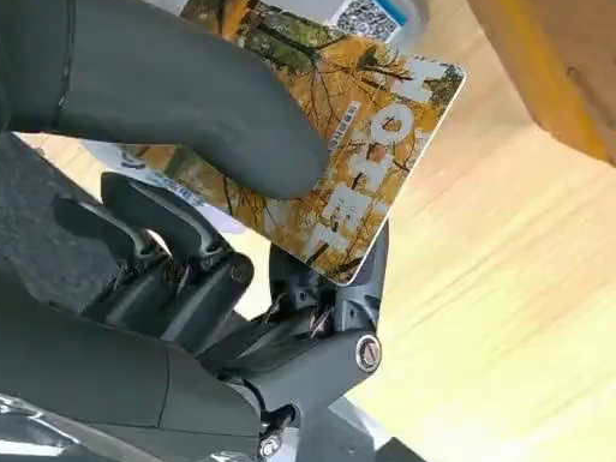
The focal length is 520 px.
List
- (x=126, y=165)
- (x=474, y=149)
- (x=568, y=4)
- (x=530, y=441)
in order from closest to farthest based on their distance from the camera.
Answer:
1. (x=568, y=4)
2. (x=126, y=165)
3. (x=474, y=149)
4. (x=530, y=441)

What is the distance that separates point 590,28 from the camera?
6.01 inches

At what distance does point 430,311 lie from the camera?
0.993ft

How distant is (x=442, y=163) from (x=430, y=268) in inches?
2.39

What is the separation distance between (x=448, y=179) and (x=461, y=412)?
17.0 cm

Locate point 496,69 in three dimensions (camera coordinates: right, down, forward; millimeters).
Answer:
(89, -76, 245)

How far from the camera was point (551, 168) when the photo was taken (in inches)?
10.72

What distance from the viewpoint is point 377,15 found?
0.641ft

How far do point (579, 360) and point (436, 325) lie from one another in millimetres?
112

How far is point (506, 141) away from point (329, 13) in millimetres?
121

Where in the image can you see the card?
(354, 150)

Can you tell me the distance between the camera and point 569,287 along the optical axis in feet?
1.012

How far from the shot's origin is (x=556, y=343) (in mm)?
328

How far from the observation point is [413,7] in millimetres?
196

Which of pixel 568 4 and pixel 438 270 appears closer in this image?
pixel 568 4

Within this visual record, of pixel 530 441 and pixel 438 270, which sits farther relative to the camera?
pixel 530 441

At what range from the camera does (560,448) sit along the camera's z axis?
37.7 centimetres

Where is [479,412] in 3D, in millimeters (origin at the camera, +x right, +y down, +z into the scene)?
(117, 124, 346)
